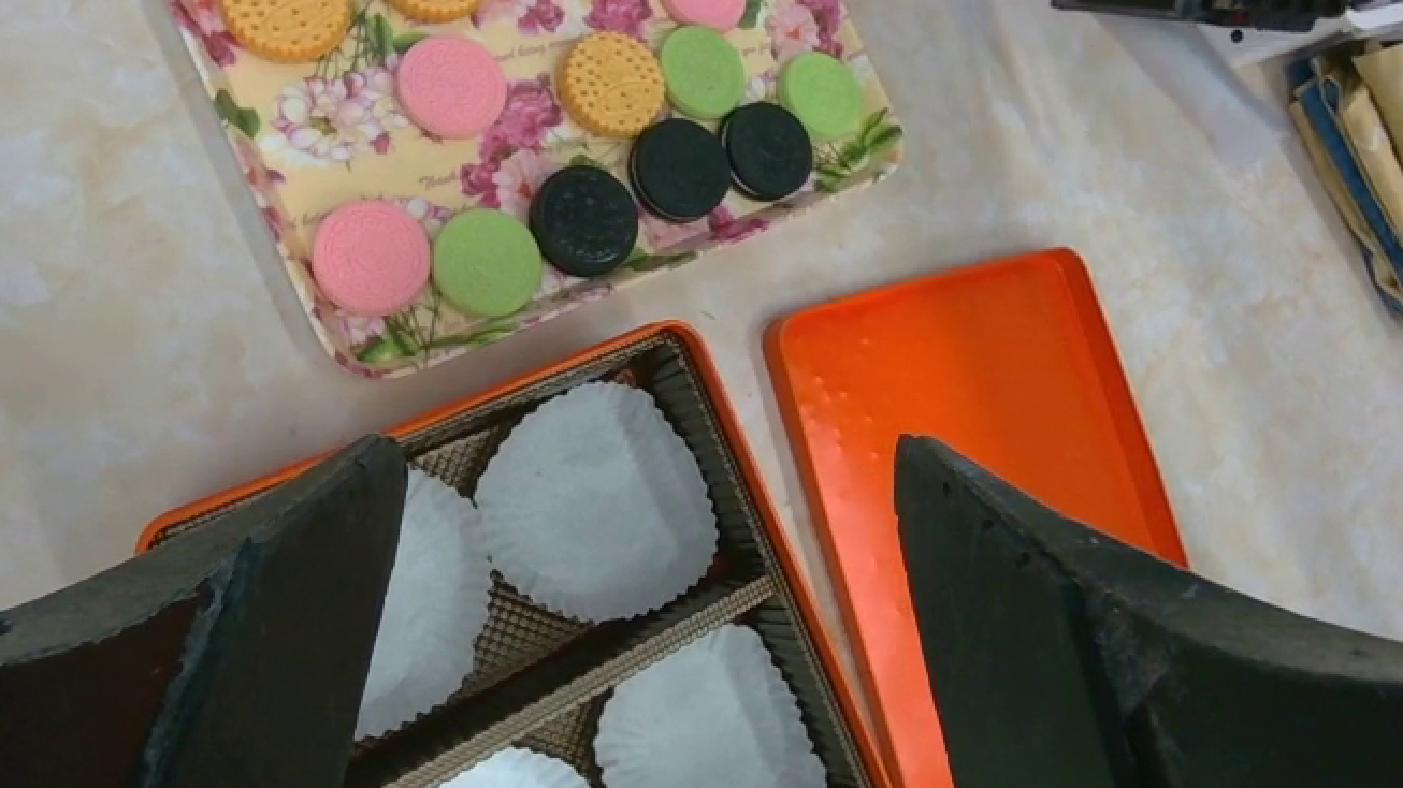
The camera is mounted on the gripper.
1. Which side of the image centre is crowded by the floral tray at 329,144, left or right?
left
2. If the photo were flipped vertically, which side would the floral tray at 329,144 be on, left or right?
left
